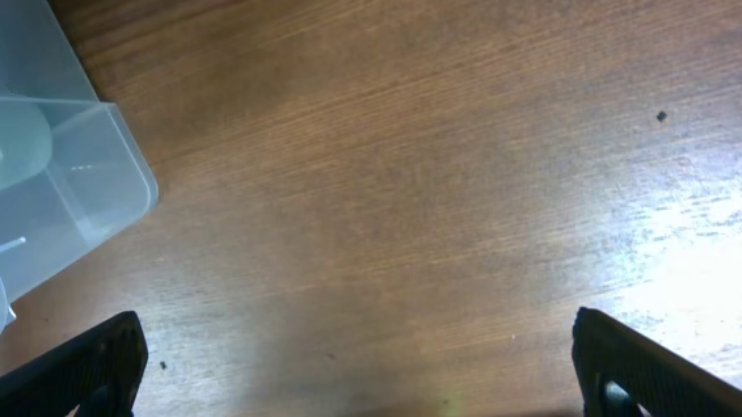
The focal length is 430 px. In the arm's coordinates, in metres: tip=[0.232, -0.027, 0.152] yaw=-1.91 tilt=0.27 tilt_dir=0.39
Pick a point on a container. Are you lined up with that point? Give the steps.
Container: at (45, 185)
Where the gripper would land: (400, 177)
Offset right in the image ≈ -0.249 m
Offset up in the image ≈ -0.018 m
Image right, in the arm's axes = (cos(yaw), sin(yaw)) = (cos(-1.91), sin(-1.91)) = (-0.333, -0.943)
Image up, in the arm's axes = (-sin(yaw), cos(yaw)) = (0.943, -0.333)
Move = offset right × image right + offset up × image up = -0.249 × (-0.333, -0.943) + (-0.018) × (0.943, -0.333) = (0.066, 0.241) m
New position = tip + move = (0.232, -0.027) + (0.066, 0.241) = (0.298, 0.214) m
Length of the move = √(0.066² + 0.241²) = 0.250 m
Lined up (within 0.02 m)? 0.250 ≥ 0.02, so no
